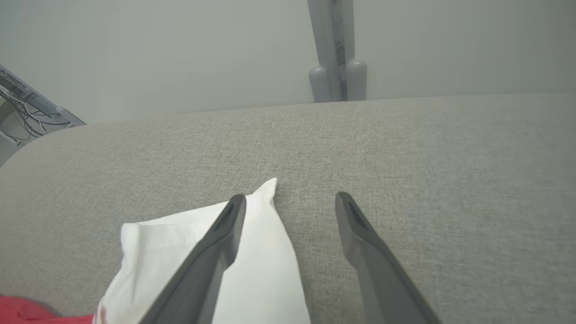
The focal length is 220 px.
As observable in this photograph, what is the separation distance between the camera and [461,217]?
4.70 inches

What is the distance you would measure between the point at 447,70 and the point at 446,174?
0.330 meters

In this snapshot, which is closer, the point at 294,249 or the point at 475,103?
the point at 294,249

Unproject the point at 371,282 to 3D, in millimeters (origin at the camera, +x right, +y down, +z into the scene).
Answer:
(26, 32, 69)

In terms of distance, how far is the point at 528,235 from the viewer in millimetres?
105

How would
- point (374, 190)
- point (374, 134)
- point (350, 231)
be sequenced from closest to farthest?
point (350, 231)
point (374, 190)
point (374, 134)

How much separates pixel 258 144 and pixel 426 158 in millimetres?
136

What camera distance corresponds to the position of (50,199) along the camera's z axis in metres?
0.250

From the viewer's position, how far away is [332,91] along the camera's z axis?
417mm

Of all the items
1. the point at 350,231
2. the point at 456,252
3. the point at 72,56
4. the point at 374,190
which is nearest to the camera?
the point at 350,231

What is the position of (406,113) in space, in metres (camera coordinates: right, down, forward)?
(0.099, -0.056, 0.183)

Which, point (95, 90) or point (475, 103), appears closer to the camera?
point (475, 103)

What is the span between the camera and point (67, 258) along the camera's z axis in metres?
0.190

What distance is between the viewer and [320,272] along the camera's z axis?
12.5 centimetres

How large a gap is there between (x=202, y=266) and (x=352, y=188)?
11.0cm

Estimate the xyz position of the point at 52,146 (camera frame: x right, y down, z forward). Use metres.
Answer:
(-0.358, -0.050, 0.322)

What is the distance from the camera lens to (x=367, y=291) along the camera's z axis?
72 millimetres

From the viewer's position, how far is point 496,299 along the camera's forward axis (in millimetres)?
95

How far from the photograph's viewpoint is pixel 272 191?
15.6cm

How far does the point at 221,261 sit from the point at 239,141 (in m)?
0.158

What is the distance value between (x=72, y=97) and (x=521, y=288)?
907 mm

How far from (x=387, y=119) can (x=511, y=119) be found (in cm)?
8.3
